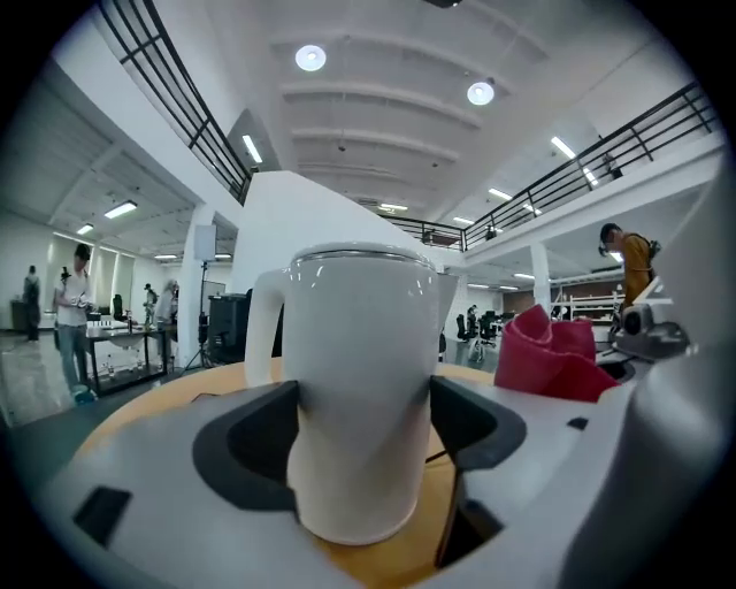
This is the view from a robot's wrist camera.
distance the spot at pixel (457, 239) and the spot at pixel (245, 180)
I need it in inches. ~246.5 in
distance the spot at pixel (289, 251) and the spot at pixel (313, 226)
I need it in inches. ~24.8 in
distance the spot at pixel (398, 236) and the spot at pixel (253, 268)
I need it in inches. ~108.3 in
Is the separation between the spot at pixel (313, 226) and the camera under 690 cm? yes
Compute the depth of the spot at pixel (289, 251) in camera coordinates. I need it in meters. ~2.869 m
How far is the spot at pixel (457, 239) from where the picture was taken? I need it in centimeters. ~541.5 cm
